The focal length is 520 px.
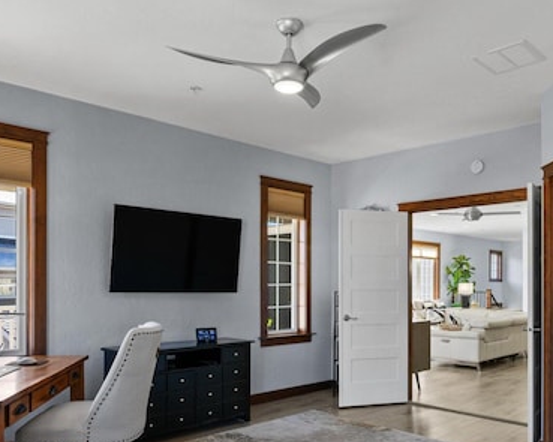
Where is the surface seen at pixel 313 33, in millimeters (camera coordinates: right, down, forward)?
(235, -1089, 3214)

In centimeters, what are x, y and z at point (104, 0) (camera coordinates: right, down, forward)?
(-89, -114, 300)

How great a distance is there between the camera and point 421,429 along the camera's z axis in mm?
4341

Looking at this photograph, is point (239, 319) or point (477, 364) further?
point (477, 364)

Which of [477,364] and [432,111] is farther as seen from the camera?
[477,364]

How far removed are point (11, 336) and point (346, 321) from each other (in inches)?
119

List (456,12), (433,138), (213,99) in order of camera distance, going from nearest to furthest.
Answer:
(456,12) < (213,99) < (433,138)

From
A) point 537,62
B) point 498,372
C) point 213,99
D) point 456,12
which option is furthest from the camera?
point 498,372

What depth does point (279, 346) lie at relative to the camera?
5736mm

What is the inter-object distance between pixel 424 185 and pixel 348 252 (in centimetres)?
110

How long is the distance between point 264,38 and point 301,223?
124 inches

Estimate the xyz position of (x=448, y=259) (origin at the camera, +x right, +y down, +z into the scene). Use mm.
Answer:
(4129, 933, 12058)

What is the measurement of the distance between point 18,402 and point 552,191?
363cm

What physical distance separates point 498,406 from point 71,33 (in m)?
4.94

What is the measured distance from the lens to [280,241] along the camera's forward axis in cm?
608

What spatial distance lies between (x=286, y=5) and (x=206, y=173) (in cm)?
261

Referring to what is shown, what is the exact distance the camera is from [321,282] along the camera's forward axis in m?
6.25

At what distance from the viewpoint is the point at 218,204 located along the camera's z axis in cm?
539

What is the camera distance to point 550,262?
361 centimetres

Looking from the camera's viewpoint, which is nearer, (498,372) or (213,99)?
(213,99)

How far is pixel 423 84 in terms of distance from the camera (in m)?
3.95

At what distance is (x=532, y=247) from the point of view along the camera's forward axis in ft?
12.6

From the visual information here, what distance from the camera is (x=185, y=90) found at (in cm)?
425
